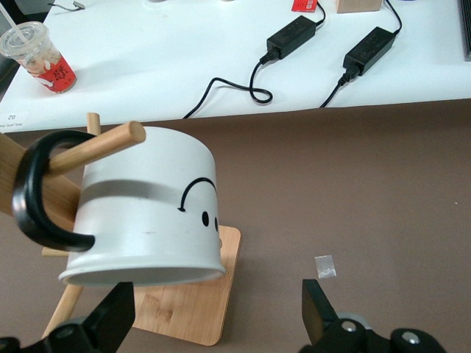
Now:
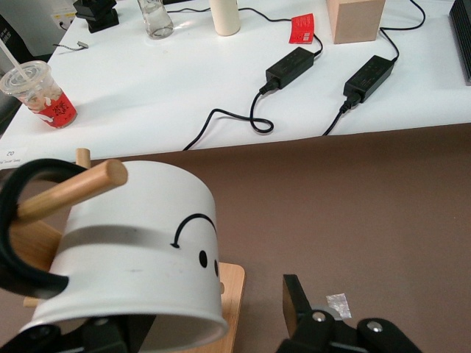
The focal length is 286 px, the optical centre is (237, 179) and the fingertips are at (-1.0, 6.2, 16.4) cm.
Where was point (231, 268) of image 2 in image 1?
[228, 230]
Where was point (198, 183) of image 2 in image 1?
[202, 148]
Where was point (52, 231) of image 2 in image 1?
[74, 185]
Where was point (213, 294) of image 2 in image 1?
[214, 248]
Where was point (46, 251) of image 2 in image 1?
[69, 202]
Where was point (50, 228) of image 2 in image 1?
[72, 182]
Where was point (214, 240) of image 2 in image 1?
[215, 202]
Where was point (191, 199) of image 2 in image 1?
[196, 164]
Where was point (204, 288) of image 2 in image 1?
[206, 244]
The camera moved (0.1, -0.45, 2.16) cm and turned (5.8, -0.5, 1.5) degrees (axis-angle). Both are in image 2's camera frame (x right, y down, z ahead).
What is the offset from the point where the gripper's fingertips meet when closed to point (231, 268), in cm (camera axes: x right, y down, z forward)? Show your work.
Match in image 1: (228, 230)
Lens distortion: small
Without the rotation = (228, 230) rotated by (-5.8, 0.5, -1.5) degrees = (232, 261)
Parallax in y = 261 − 268 = -7 px, too small to triangulate
Estimated depth ≈ 39.5 cm
Right of the camera = (x − centre x) × depth ÷ focal length = (231 − 237) × 39.5 ÷ 286 = -0.8 cm
Down from the camera = (y − centre y) × depth ÷ focal length = (268 − 179) × 39.5 ÷ 286 = 12.3 cm
From the fingertips = (right, down, depth) − fingertips = (-0.8, 12.3, 39.5) − (-1.0, 6.2, 16.4) = (0.2, 6.1, 23.1) cm
Between the fingers? no
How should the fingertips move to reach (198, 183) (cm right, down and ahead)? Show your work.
Match in image 1: (202, 148)
Lens distortion: small
Without the rotation = (202, 148) rotated by (-5.8, 0.5, -1.5) degrees = (204, 178)
Parallax in x = 204 − 198 = 6 px, too small to triangulate
Estimated depth ≈ 17.0 cm
Right of the camera = (x − centre x) × depth ÷ focal length = (198 − 237) × 17.0 ÷ 286 = -2.3 cm
Down from the camera = (y − centre y) × depth ÷ focal length = (183 − 179) × 17.0 ÷ 286 = 0.2 cm
From the fingertips = (right, down, depth) − fingertips = (-2.3, 0.2, 17.0) − (-1.0, 6.2, 16.4) = (-1.3, -6.0, 0.6) cm
Between the fingers? no
